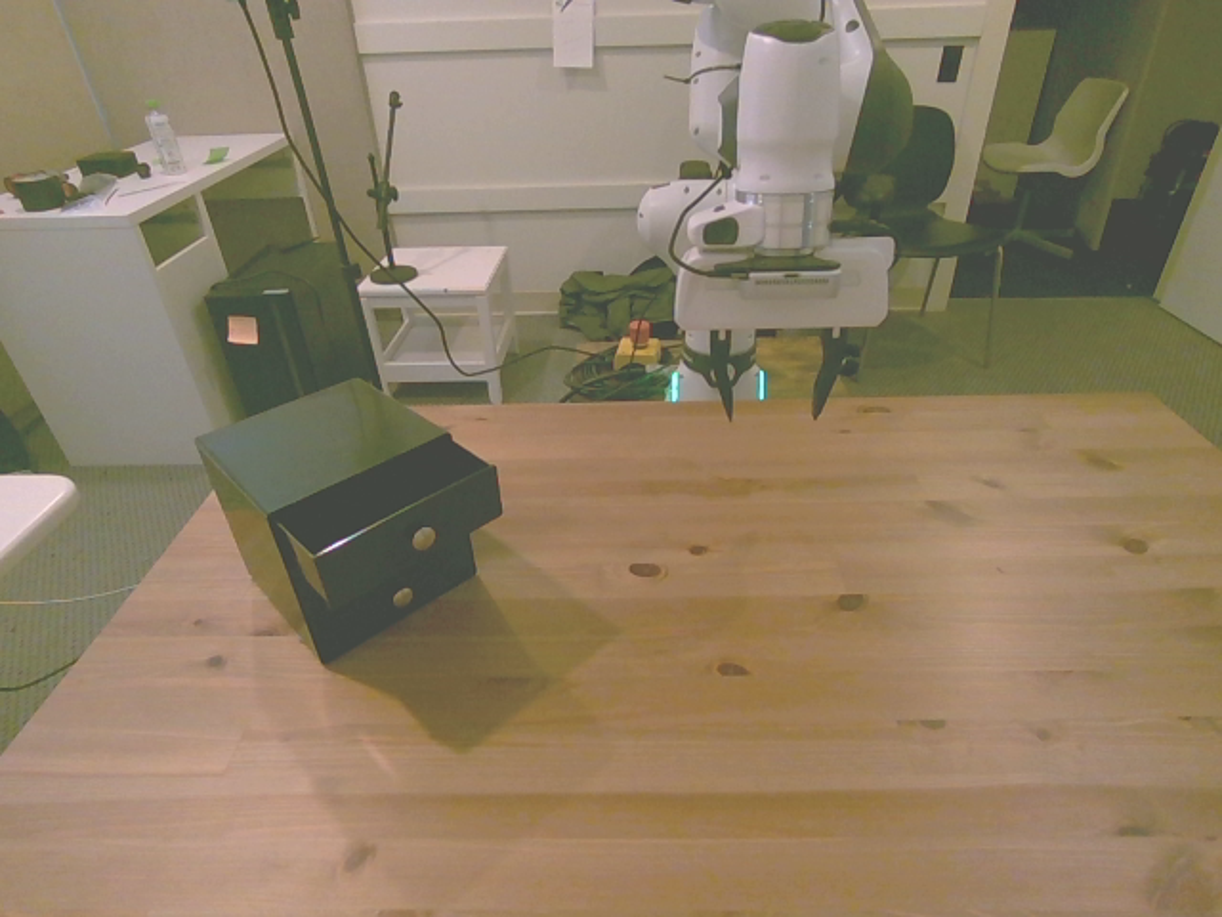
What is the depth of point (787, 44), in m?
0.579
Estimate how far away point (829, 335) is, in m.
0.706
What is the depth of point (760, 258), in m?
0.673
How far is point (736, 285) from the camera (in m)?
0.687
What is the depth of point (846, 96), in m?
0.665
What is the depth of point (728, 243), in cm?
65.3
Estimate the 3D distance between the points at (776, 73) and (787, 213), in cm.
10.7
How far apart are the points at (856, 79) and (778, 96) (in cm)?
12.7
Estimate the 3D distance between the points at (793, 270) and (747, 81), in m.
0.163
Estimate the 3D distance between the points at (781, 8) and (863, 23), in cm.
10.1
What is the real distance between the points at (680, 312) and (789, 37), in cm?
23.7
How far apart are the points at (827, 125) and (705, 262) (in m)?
0.147
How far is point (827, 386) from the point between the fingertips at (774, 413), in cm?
6.0
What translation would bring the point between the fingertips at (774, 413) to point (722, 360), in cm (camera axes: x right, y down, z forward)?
-5.8, -5.0, -3.3
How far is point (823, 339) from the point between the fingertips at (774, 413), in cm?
9.2
